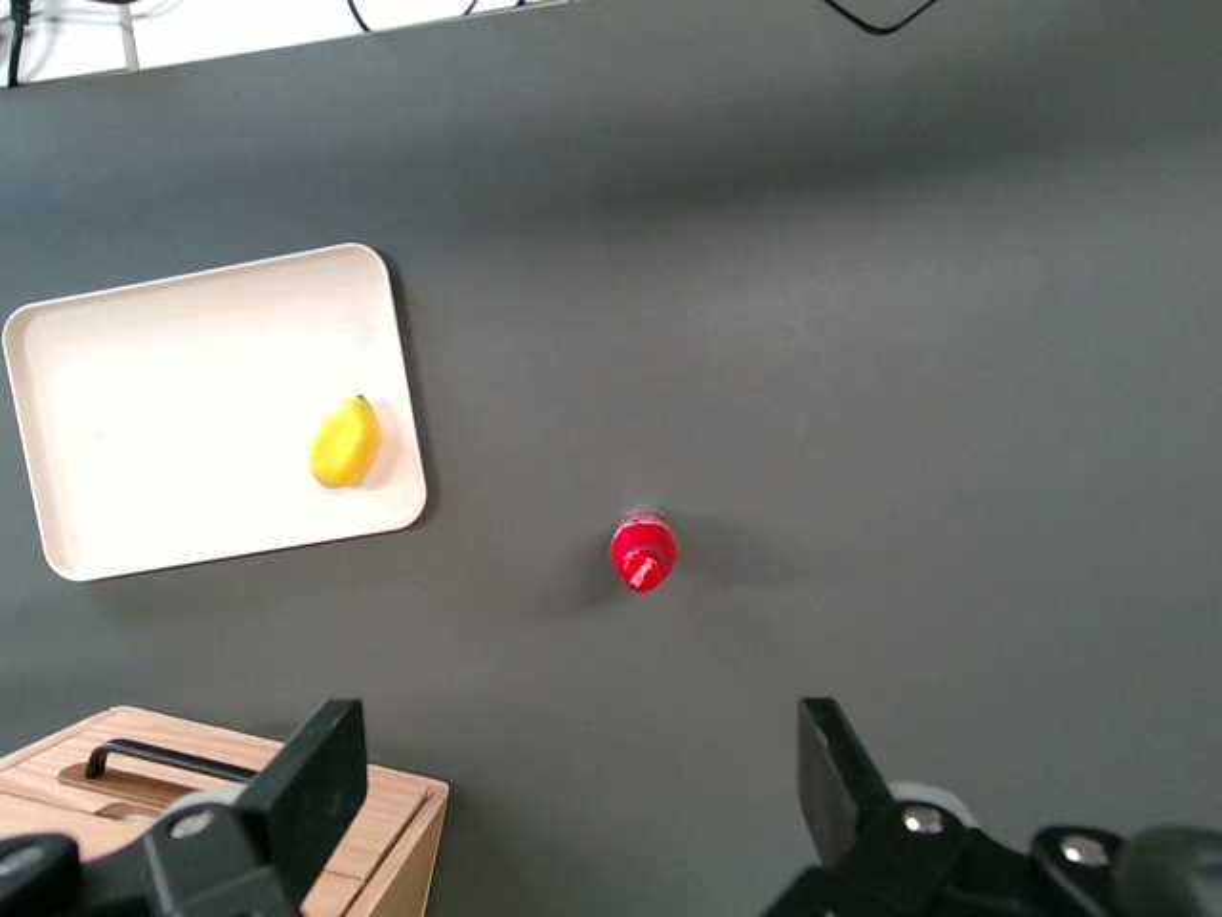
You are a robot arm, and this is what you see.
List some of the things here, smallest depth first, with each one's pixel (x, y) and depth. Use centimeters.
1. wooden box: [384, 862]; 55.0 cm
2. red bottle: [644, 549]; 57.6 cm
3. yellow fruit: [348, 440]; 64.3 cm
4. beige tray: [168, 423]; 68.2 cm

